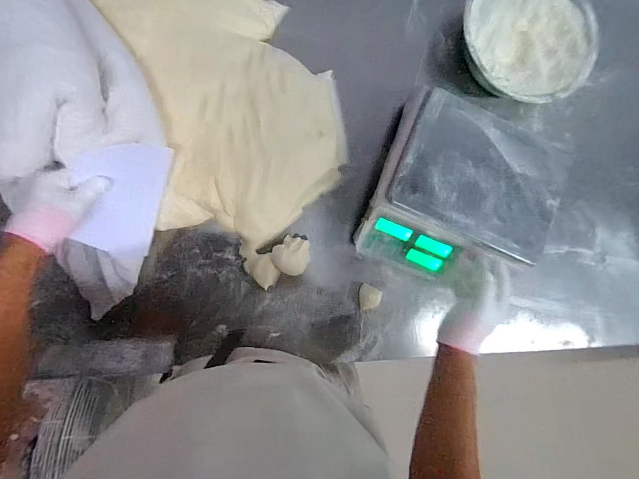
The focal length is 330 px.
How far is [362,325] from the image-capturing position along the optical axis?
662mm

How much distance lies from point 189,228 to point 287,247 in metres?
0.19

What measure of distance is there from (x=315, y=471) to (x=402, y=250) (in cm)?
41.8

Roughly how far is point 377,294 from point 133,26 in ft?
2.12

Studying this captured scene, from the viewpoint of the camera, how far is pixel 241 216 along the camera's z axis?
61.4 centimetres

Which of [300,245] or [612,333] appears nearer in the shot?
[300,245]

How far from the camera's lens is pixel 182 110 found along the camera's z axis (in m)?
0.56

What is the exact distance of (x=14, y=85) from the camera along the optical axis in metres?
0.36

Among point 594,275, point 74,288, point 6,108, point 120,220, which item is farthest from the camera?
point 594,275

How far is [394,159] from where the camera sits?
1.937 feet

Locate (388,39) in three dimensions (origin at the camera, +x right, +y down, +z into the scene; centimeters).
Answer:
(15.1, -43.9, 72.1)

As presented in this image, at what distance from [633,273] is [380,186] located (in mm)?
625

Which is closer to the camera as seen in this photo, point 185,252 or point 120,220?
point 120,220

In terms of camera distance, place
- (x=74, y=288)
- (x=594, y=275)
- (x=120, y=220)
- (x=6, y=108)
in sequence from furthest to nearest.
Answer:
(x=594, y=275) > (x=74, y=288) > (x=120, y=220) > (x=6, y=108)

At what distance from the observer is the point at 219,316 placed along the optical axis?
2.060ft

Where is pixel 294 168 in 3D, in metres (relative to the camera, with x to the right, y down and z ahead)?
(-0.047, -0.132, 0.613)

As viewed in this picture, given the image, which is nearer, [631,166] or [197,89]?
[197,89]

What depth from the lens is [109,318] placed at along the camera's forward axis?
0.59m

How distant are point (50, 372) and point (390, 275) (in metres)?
0.63

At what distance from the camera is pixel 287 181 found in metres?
0.62

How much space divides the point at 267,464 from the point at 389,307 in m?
0.44

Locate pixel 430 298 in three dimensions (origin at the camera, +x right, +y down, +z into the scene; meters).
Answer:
(0.225, 0.119, 0.665)

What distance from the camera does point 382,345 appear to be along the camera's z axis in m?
0.67
